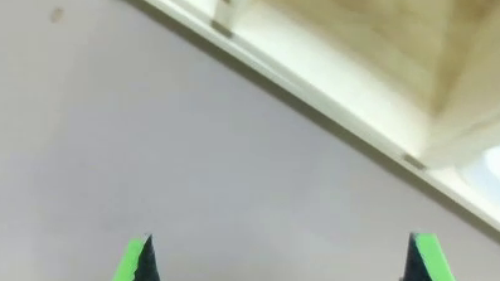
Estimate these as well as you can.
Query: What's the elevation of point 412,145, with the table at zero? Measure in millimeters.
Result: 68 millimeters.
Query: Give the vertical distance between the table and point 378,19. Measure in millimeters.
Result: 68 millimeters.
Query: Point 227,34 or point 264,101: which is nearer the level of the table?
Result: Point 264,101.
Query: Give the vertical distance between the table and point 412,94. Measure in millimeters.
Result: 68 millimeters.
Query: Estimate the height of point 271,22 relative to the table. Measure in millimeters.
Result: 70 millimeters.
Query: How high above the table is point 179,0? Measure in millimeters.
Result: 64 millimeters.
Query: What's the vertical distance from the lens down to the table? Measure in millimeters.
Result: 384 millimeters.
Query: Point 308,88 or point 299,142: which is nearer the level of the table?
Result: Point 299,142.
